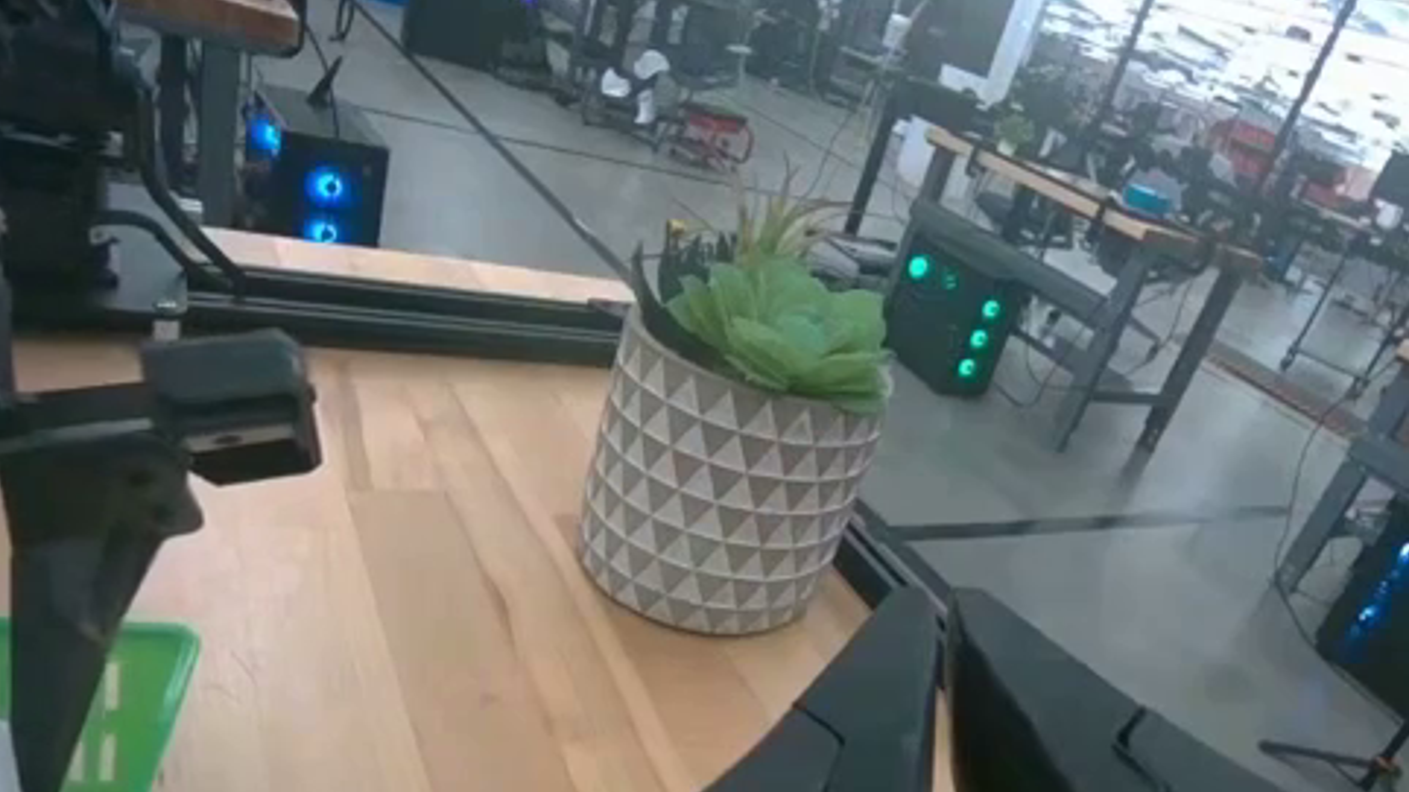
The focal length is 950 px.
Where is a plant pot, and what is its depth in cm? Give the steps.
Position in the image: (732, 463)
Opposite edges: (597, 446), (837, 540)
Apparent size = √((837 − 597)² + (540 − 446)²) = 258 px
Real size ≈ 12.0 cm
Depth = focal length × real size ÷ apparent size = 950 × 12.0 ÷ 258 = 44.2 cm
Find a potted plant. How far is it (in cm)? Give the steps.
Position in the image: (752, 387)
Opposite edges: (611, 377), (877, 434)
Apparent size = √((877 − 611)² + (434 − 377)²) = 272 px
Real size ≈ 12.3 cm
Depth = focal length × real size ÷ apparent size = 950 × 12.3 ÷ 272 = 43.0 cm
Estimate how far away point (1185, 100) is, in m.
4.153
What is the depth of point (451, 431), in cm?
54.1
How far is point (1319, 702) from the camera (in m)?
2.574
